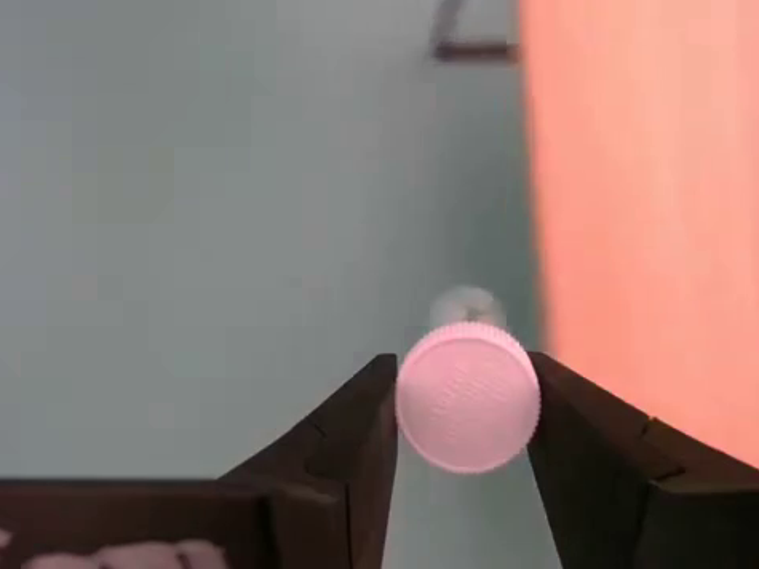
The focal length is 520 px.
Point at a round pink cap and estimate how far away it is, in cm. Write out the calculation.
Location: (465, 376)
Endpoints: (467, 322), (467, 472)
Span in pixels = 472 - 322 = 150 px
Actual span ~ 2.6 cm
Distance = focal length * actual span / span in pixels = 520 * 2.6 / 150 = 9.0 cm
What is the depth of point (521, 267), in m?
0.322
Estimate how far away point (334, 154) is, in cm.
31.2
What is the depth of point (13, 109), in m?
0.294
